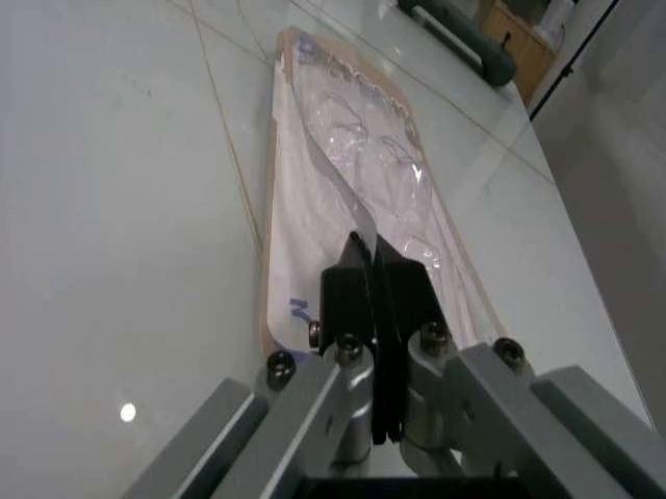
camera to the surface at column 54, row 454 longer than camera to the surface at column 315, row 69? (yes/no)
no
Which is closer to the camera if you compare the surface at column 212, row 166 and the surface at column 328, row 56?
the surface at column 212, row 166
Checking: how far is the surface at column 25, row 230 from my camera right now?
0.092 m
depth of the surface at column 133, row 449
0.078 m
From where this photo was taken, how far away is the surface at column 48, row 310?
0.085 m
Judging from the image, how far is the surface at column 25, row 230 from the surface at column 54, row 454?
0.050 m
